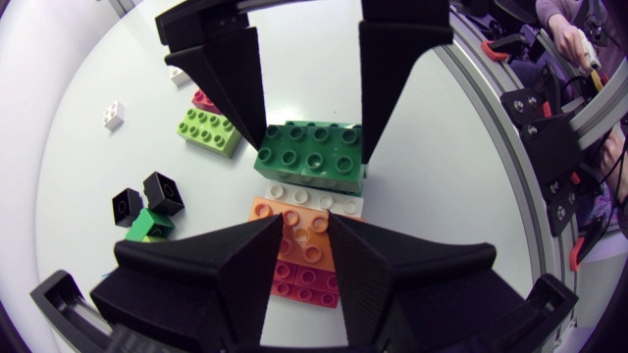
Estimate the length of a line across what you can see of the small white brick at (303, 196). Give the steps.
Physical span ≈ 6.2 cm
Edge pixels: (267, 190), (362, 208)
Apparent span = sqrt((362 - 267)^2 + (208 - 190)^2) = 97 px
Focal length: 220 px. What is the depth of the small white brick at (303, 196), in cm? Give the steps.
Distance = focal length * physical span / apparent span = 220 * 6.2 / 97 = 14.1 cm
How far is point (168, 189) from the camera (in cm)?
17.5
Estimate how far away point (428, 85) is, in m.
0.209
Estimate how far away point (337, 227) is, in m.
0.096
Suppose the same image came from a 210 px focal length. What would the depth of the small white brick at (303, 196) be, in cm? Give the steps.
Distance = focal length * physical span / apparent span = 210 * 6.2 / 97 = 13.4 cm
